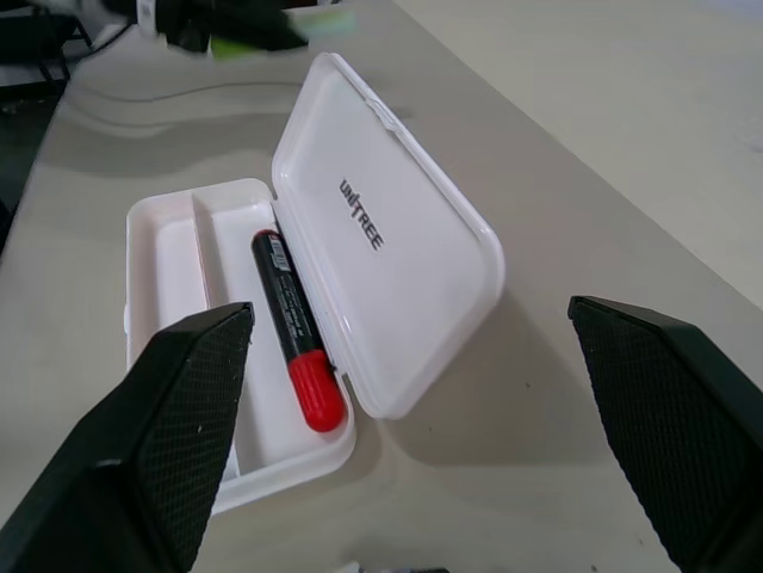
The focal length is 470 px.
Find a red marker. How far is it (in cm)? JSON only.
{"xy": [316, 388], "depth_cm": 19.5}
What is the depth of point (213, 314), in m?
0.089
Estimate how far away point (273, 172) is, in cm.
28.3
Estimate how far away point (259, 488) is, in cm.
17.1
